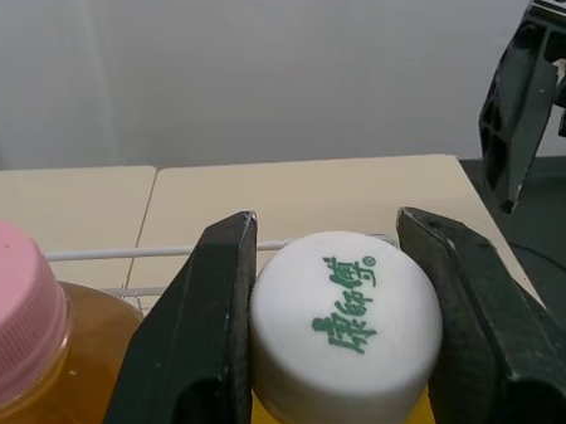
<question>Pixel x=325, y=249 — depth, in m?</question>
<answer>Close to 0.083 m.</answer>
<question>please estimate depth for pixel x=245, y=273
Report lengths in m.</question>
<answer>Approximately 0.084 m.</answer>
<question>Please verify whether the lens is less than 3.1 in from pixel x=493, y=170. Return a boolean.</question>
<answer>false</answer>
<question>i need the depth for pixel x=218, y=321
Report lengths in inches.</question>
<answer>Estimated at 2.6 in.</answer>
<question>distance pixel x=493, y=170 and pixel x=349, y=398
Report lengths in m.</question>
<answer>About 0.102 m apart.</answer>
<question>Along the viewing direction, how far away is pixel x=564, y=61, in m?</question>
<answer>That's 0.173 m.</answer>
